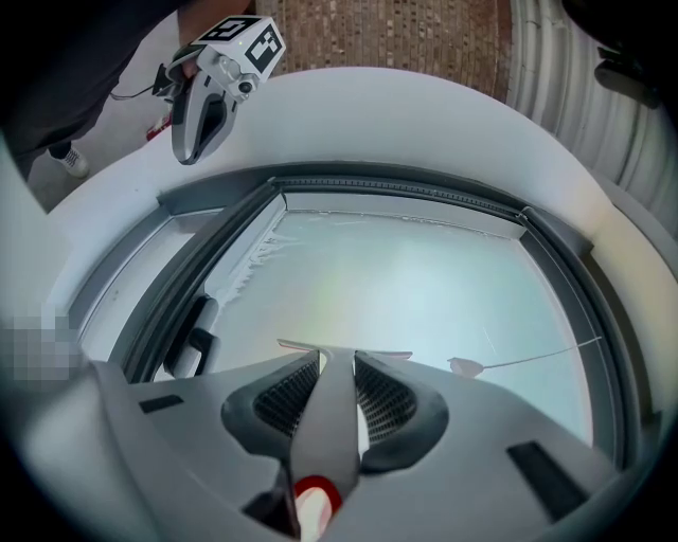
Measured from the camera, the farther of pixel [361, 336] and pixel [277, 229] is pixel [277, 229].
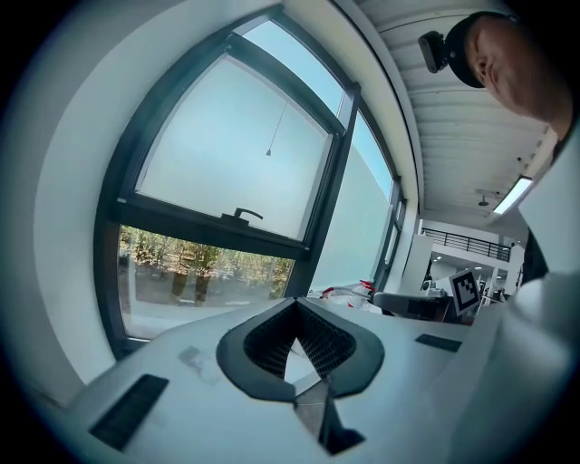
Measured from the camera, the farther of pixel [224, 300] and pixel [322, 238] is pixel [322, 238].
